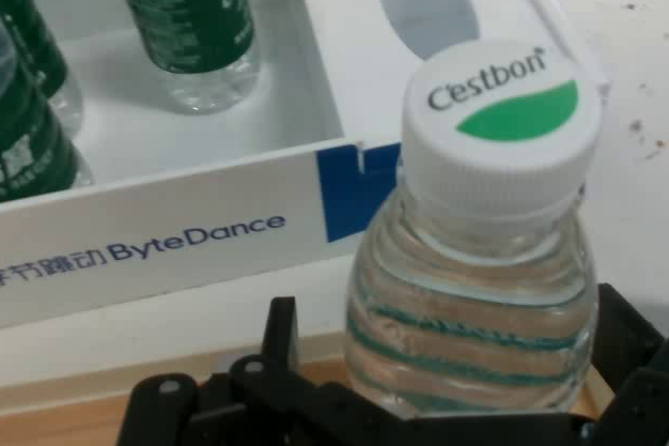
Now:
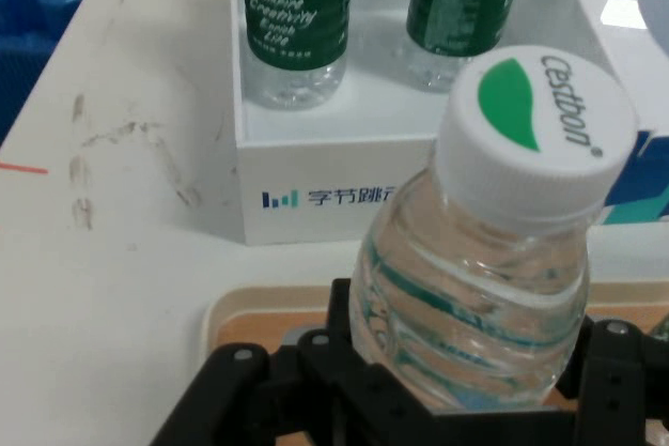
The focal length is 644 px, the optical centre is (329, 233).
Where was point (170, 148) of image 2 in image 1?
out of view
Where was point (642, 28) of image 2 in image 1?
[375, 8]
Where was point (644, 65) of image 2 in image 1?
[367, 56]
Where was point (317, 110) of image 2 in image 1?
hidden
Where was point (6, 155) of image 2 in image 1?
out of view
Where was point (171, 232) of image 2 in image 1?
out of view
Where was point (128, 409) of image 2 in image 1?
out of view
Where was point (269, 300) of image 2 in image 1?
out of view
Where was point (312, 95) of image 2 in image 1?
hidden
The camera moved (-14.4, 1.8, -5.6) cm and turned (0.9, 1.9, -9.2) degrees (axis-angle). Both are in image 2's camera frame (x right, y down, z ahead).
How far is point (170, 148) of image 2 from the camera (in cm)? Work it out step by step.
In image 1: out of view, so can't triangulate
Estimated depth ≈ 38.7 cm
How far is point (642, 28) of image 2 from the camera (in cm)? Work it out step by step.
In image 1: (375, 8)
Lens distortion: small
Corrected for the turn = (375, 8) rotated by (-0.9, -1.9, 9.2) degrees = (388, 28)
Shift in x = 388 - 642 = -254 px
Pixels from centre = 388 - 329 = 59 px
Depth = (focal length * move right - pixels from centre * move ahead) / shift = (644 * (-14.4) - 59 * (-5.6)) / (-254) = (-9273.6 - (-330.4)) / (-254) = -8943.2 / (-254) = 35.2 cm
